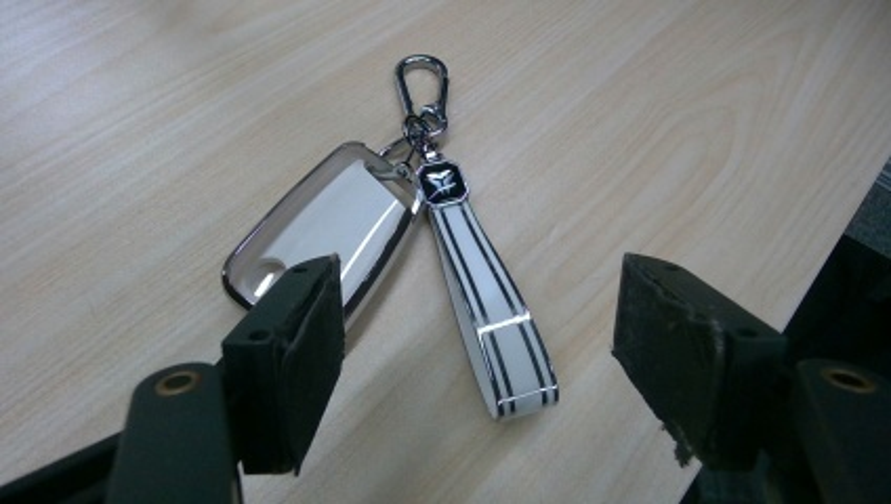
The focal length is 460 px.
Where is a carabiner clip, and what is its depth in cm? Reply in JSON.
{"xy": [431, 114], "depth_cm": 17.5}
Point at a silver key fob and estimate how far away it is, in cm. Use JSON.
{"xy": [345, 215], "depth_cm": 14.3}
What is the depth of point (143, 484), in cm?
4.9
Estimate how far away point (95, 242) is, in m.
0.15
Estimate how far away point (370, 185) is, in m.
0.15
